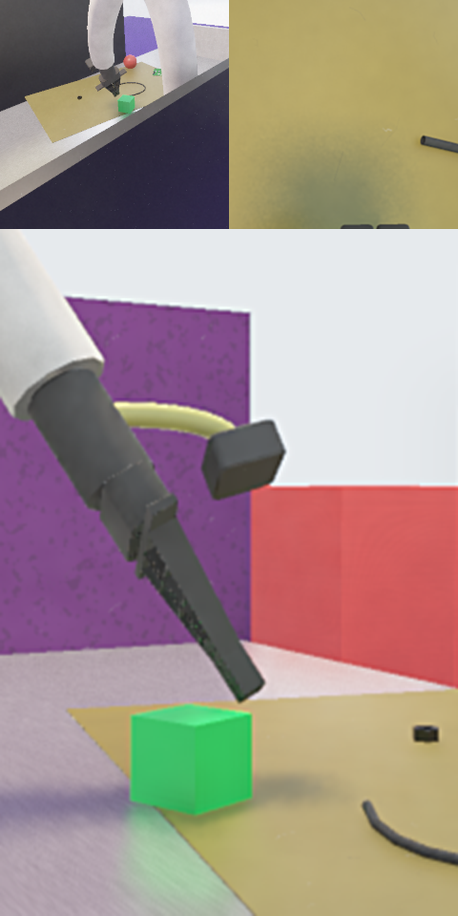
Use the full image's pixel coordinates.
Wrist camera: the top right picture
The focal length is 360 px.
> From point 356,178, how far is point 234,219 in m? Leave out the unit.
0.061
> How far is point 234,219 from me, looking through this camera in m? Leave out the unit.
0.154
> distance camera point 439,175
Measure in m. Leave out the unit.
0.199
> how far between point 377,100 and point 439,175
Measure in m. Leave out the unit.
0.055
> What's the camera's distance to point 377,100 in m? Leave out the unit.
0.197
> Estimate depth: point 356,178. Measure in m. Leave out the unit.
0.180
